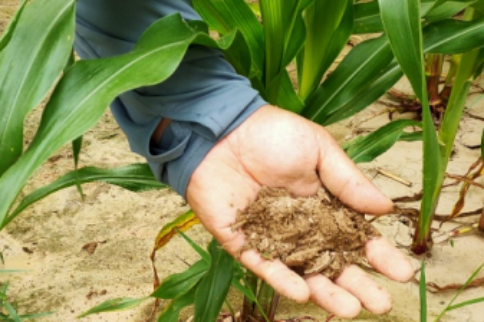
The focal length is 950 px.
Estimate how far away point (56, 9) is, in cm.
68.5
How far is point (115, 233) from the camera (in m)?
1.088
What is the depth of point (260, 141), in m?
0.758
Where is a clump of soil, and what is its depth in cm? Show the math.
Position in the image: (305, 232)
Edge pixels: (237, 216), (364, 245)
Size in the image = sqrt((364 - 237)^2 + (245 - 216)^2) = 130 px
Actual size ≈ 10.4 cm
Distance from the camera = focal length * actual size / size in the image = 950 * 10.4 / 130 = 76.0 cm
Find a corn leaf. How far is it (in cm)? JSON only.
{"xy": [52, 49], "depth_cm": 67.6}
